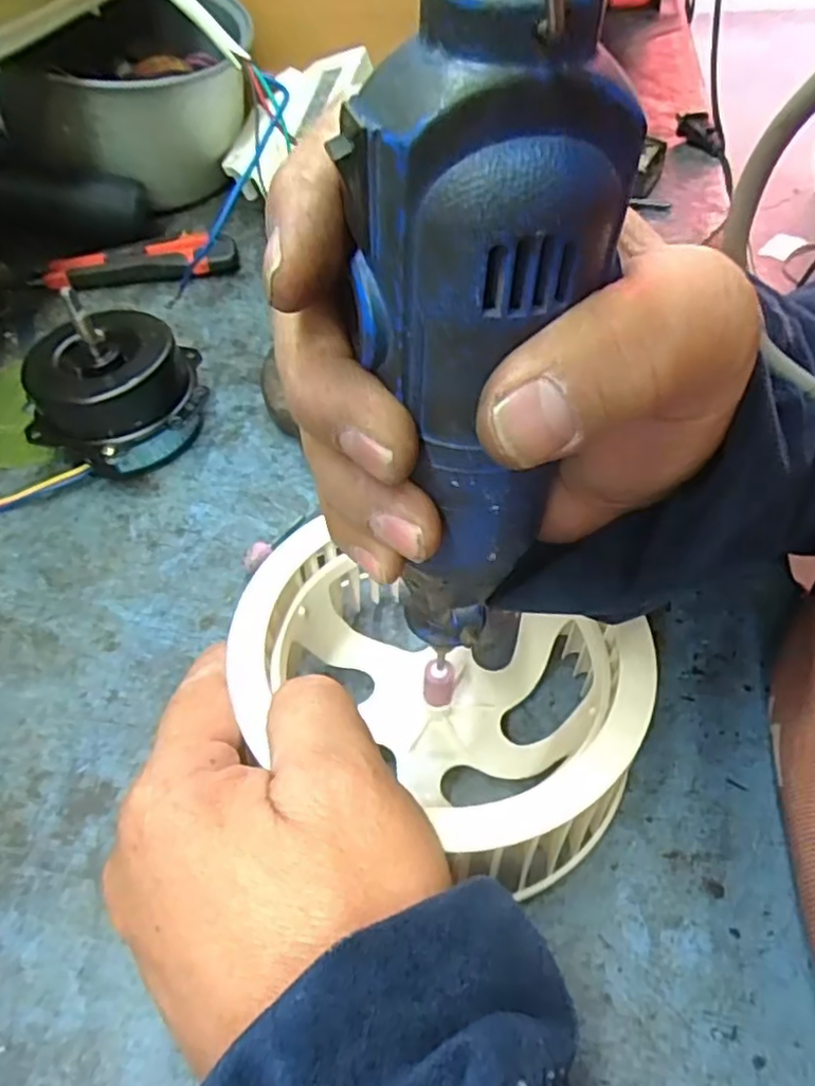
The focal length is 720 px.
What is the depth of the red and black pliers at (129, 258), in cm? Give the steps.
Edges: (19, 274), (238, 250)
Actual size across the view ≈ 16.4 cm
Size in pixels = √((238 - 19)² + (274 - 250)²) = 220 px
Depth = focal length × actual size / size in pixels = 720 × 16.4 / 220 = 53.7 cm
